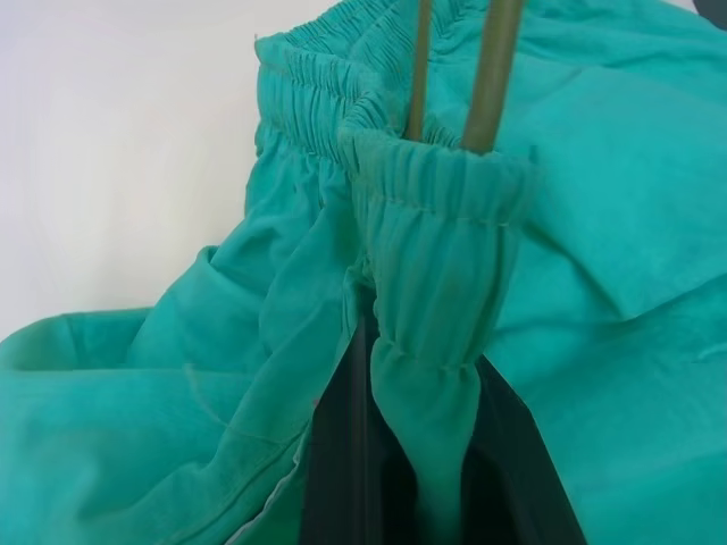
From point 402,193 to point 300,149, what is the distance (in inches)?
2.90

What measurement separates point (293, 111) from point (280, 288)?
48 millimetres

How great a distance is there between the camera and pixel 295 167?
125mm

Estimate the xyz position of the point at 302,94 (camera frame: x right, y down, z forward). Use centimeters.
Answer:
(-1.6, -4.6, 11.5)

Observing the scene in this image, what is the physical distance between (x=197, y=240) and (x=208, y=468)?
0.321 ft

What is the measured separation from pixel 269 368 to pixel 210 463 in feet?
0.075

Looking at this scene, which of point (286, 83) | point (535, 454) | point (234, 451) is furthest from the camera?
point (286, 83)

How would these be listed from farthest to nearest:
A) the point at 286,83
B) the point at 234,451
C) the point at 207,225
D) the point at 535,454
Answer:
the point at 207,225
the point at 286,83
the point at 234,451
the point at 535,454

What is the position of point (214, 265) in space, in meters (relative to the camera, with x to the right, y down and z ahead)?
(-0.044, -0.003, 0.133)

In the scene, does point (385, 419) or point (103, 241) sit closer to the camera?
point (385, 419)

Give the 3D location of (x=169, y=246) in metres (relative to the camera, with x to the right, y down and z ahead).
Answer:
(-0.075, -0.011, 0.173)

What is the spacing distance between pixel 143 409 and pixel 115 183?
0.125 m

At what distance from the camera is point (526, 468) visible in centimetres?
5.5

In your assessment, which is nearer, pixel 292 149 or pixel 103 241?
pixel 292 149

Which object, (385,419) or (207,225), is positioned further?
(207,225)

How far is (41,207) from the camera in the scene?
0.196 m

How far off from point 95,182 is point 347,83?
5.76 inches

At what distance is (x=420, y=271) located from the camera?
0.188ft

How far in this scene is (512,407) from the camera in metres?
0.060

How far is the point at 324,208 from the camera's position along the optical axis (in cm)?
11.1

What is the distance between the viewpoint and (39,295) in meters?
0.177

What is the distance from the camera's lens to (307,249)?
0.361 ft

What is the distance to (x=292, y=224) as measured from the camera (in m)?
0.121
